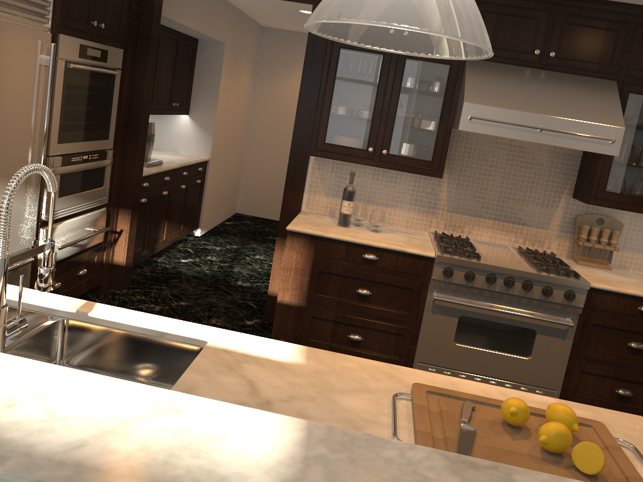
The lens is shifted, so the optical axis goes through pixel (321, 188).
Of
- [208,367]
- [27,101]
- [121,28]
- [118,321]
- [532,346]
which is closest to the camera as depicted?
[208,367]

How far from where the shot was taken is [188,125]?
6.16 metres

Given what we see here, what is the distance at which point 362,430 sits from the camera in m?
1.38

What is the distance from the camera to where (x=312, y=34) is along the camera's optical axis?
3921mm

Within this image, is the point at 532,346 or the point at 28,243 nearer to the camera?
the point at 28,243

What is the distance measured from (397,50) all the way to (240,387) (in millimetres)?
973

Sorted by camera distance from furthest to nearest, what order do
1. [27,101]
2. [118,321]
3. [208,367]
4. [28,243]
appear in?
[28,243] → [27,101] → [118,321] → [208,367]

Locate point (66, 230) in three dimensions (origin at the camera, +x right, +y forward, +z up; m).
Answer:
(-1.63, 3.54, -0.27)

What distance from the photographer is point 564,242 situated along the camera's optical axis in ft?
12.8

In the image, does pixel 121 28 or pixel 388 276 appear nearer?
pixel 388 276

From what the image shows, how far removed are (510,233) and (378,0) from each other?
344 centimetres

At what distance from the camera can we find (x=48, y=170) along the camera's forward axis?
137 cm

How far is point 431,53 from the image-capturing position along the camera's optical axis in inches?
41.7

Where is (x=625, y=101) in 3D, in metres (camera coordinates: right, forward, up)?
(1.89, 3.46, 0.54)

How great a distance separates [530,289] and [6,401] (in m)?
2.95

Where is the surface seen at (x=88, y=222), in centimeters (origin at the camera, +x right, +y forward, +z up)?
(-160, 380, -23)

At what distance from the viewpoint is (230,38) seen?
20.1 ft

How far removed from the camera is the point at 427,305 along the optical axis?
3.44 m

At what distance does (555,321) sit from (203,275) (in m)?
3.00

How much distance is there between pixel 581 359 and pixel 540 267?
633 mm

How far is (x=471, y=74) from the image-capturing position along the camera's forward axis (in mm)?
3437

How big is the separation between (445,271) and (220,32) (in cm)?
367

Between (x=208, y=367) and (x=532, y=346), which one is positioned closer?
(x=208, y=367)
